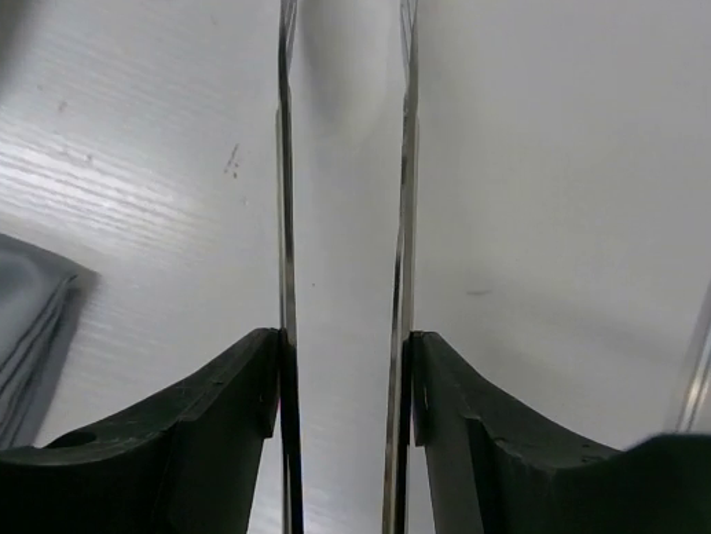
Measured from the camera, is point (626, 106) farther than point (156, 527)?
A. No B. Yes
B.
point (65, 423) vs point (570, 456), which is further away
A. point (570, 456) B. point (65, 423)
B.
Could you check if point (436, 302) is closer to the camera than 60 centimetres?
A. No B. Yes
B.
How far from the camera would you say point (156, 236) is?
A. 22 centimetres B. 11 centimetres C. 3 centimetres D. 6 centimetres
A.
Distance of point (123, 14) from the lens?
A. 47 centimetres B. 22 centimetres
B.
